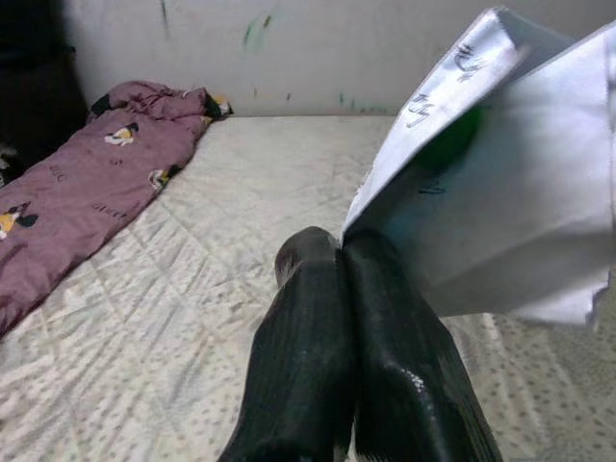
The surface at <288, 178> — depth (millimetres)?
Around 987 millimetres
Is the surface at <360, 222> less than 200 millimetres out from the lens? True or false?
True
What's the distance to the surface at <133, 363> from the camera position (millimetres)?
Around 553 millimetres
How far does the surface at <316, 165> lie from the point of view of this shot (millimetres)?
Around 1038 millimetres
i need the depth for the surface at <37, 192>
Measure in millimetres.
Around 973 millimetres
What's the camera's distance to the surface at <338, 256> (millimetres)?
Around 79 millimetres
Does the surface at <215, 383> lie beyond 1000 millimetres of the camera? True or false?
False
